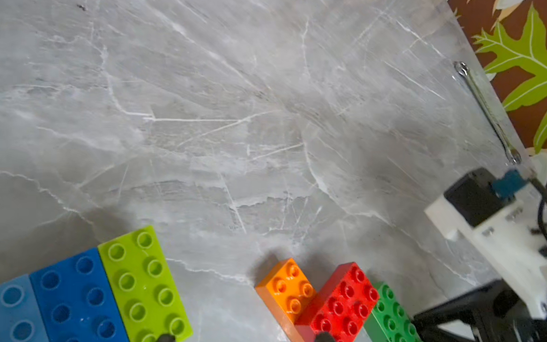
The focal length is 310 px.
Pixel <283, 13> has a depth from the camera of 15.1 inches.
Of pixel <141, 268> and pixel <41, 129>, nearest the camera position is pixel <141, 268>.
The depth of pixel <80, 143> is 8.4 inches.
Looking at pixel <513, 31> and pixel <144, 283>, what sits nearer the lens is pixel <144, 283>.
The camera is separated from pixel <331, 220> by 12.0 inches.
